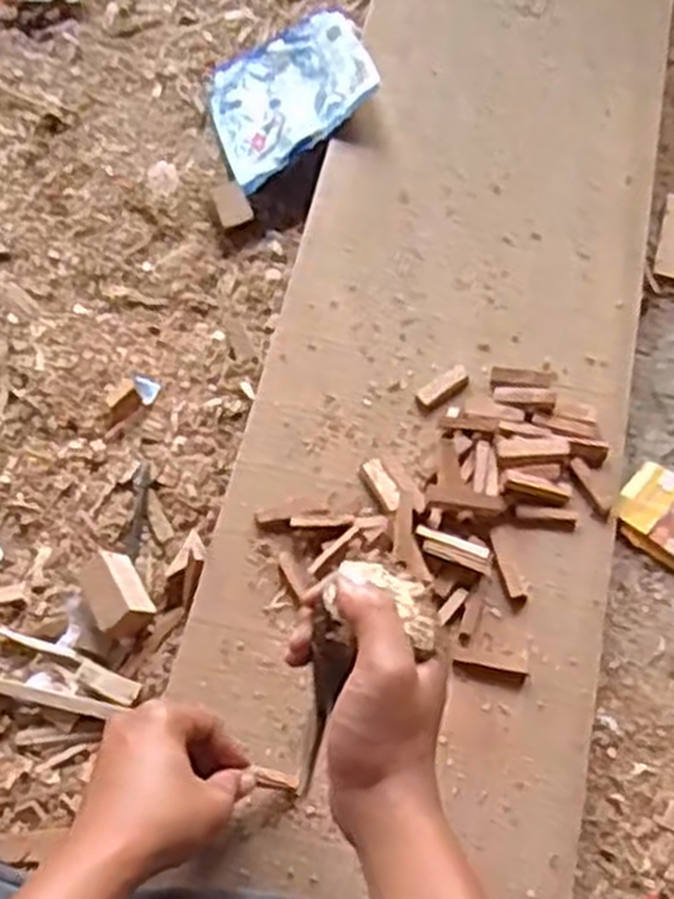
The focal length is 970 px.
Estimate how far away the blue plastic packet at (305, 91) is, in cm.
90.7
